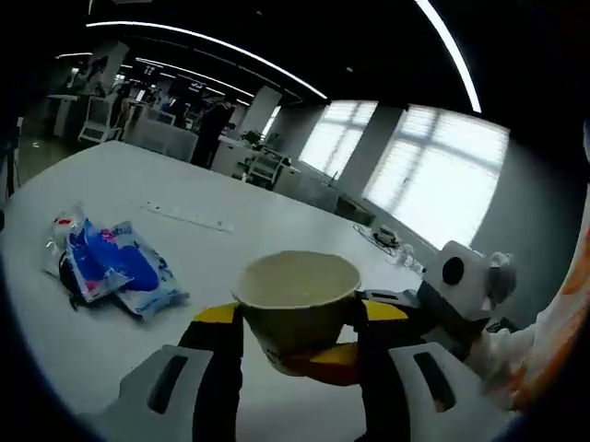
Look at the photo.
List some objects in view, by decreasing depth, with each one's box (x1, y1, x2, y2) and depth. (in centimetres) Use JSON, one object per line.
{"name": "green potted plant", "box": [241, 130, 262, 151], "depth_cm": 344.6}
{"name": "white office chair", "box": [246, 149, 283, 189], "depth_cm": 331.2}
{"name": "white office chair", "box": [142, 107, 175, 125], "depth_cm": 176.2}
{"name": "white office chair", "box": [128, 118, 198, 162], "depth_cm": 82.8}
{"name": "white power strip", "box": [139, 202, 233, 232], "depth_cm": 48.5}
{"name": "blue plastic snack bag", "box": [111, 222, 188, 320], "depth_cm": 23.2}

